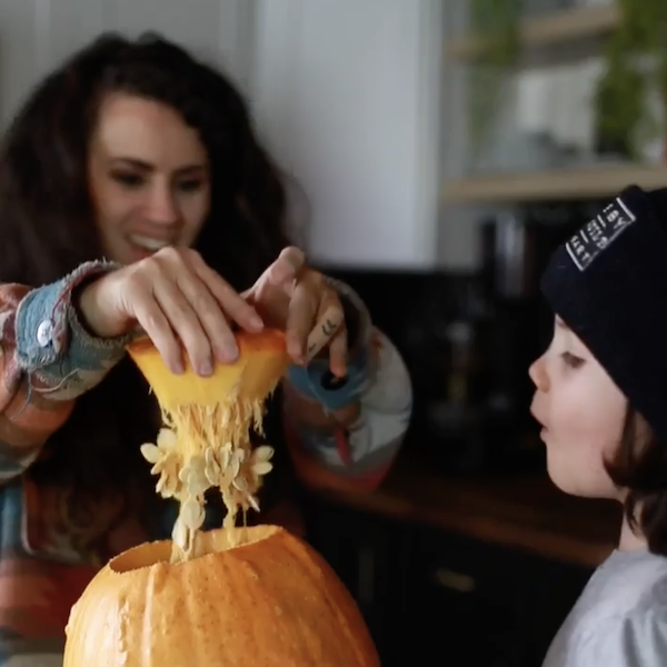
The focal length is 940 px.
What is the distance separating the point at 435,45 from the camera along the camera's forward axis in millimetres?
1943

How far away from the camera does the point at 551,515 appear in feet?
5.22

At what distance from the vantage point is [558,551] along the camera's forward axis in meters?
1.47

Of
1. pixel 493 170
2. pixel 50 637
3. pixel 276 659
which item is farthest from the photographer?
pixel 493 170

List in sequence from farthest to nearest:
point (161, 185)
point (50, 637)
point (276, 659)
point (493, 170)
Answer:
point (493, 170), point (161, 185), point (50, 637), point (276, 659)

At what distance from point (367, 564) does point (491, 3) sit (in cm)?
111

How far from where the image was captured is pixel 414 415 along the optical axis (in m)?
1.99

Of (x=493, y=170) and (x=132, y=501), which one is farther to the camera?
(x=493, y=170)

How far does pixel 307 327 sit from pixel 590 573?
3.07ft

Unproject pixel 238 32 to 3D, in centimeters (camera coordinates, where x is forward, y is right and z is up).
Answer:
(230, -23, 74)

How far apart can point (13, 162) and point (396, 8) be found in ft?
4.02

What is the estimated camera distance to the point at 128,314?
60cm

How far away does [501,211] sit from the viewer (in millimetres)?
2064

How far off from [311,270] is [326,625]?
27 centimetres

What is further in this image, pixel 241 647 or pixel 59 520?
pixel 59 520

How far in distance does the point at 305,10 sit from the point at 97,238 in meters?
1.41

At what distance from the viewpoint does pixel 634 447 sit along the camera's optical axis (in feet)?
2.26

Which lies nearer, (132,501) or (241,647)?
(241,647)

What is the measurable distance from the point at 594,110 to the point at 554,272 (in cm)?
118

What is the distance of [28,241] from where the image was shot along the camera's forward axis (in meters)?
0.96

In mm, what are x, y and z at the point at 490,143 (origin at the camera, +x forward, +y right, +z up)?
(1929, 324, 390)

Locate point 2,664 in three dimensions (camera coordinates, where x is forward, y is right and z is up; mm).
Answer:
(758, -268, -268)

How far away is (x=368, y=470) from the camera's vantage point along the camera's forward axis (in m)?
0.94
